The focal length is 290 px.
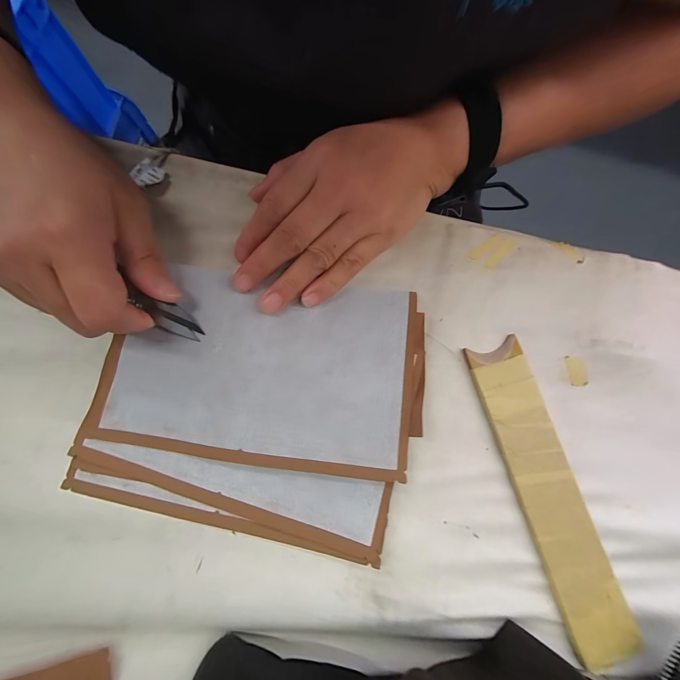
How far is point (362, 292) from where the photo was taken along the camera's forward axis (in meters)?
0.19

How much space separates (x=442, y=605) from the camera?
0.16 meters

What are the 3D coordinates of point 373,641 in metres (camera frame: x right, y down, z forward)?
(0.018, 0.161, 0.157)

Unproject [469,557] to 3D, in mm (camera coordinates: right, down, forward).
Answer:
(73, 123, 165)

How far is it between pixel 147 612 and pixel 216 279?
7.75 inches

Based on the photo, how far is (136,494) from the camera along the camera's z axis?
17.3 centimetres

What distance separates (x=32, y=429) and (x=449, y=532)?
260 millimetres

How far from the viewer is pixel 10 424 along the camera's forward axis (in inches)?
7.25

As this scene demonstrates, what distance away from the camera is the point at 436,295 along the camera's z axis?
195mm

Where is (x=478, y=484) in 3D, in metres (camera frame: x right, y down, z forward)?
(0.081, 0.085, 0.172)

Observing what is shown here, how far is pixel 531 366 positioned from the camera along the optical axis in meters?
0.18

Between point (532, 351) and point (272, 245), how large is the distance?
0.18m

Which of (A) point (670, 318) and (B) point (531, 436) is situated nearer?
(B) point (531, 436)

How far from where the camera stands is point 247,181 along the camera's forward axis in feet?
0.71

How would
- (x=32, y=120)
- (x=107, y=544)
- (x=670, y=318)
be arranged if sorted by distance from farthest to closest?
(x=670, y=318) → (x=107, y=544) → (x=32, y=120)

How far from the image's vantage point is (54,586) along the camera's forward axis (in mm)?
168

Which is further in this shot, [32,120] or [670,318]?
[670,318]

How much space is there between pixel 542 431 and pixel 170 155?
1.034 ft

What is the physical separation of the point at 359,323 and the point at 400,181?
0.306ft

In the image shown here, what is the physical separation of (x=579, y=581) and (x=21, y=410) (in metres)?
0.34

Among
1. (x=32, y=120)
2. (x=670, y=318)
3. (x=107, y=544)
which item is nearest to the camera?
(x=32, y=120)

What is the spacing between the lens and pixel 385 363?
0.591ft
